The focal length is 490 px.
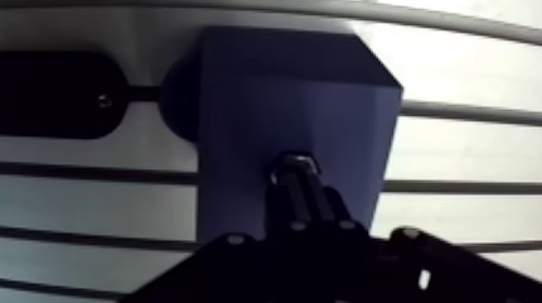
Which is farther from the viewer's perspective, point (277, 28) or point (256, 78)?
point (277, 28)

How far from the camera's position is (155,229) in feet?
0.926

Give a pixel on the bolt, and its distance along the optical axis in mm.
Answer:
[298,163], 179 mm

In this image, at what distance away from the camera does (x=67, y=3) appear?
21.7cm

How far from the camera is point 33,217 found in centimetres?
27.2

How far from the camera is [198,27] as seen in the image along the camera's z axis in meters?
0.225

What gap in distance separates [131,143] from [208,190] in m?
0.086

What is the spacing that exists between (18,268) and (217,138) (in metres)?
0.209

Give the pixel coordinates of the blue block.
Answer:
(250, 105)

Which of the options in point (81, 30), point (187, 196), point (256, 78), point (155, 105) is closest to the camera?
point (256, 78)

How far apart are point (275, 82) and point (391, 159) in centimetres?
12.5

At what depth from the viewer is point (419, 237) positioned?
134 millimetres

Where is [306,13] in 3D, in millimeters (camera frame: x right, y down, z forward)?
(18, -67, 230)

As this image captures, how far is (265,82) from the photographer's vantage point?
0.169m

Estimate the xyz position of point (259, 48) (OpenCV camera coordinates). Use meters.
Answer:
(-0.005, -0.043, 0.198)

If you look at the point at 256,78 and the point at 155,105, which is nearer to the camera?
the point at 256,78

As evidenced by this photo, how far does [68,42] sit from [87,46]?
10 millimetres

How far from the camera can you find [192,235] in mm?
287

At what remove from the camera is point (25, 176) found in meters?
0.258
